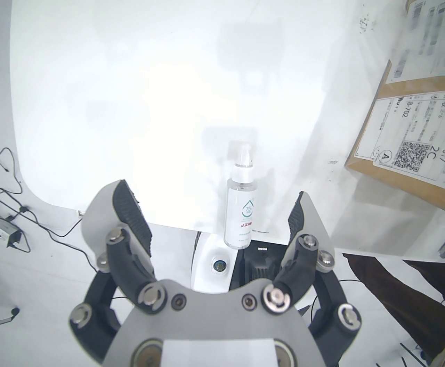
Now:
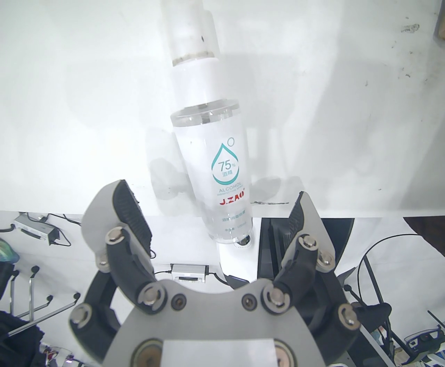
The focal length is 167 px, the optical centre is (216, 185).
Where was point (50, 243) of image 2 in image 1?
[8, 245]
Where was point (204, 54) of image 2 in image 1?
[250, 166]
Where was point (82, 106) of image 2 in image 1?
[176, 163]
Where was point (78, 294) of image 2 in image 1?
[16, 309]
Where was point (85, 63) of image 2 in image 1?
[187, 145]
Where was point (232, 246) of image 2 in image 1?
[209, 271]
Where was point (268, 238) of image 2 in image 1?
[238, 270]
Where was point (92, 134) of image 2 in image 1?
[174, 177]
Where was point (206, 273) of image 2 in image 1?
hidden
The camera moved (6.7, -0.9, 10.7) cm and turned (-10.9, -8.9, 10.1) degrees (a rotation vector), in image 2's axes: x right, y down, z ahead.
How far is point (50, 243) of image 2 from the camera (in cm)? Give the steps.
Match in image 1: (8, 245)
Lens distortion: too large to triangulate
Depth by eye ~ 106.2 cm
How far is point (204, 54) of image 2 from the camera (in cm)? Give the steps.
Match in image 1: (250, 166)
Lens distortion: too large to triangulate
Depth by eye ~ 7.1 cm
